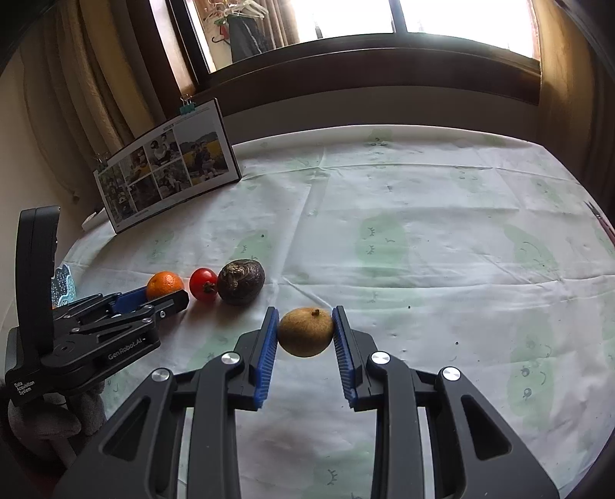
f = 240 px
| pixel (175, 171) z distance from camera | 330 millimeters |
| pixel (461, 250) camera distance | 165 millimeters |
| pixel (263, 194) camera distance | 295 millimeters |
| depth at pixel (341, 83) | 516 millimeters |
